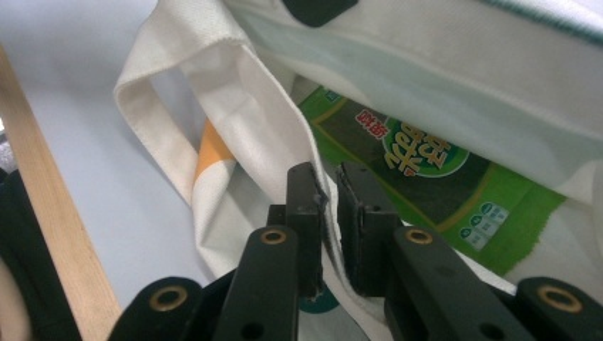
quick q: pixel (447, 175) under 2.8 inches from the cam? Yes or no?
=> no
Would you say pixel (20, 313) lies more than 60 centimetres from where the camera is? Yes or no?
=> no
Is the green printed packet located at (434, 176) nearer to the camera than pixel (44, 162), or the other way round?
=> Looks like the green printed packet located at (434, 176).
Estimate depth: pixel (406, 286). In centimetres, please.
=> Roughly 6.1 centimetres from the viewpoint.
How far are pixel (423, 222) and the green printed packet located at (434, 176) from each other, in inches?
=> 1.1 inches
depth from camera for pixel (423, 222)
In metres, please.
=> About 0.156 metres from the camera.
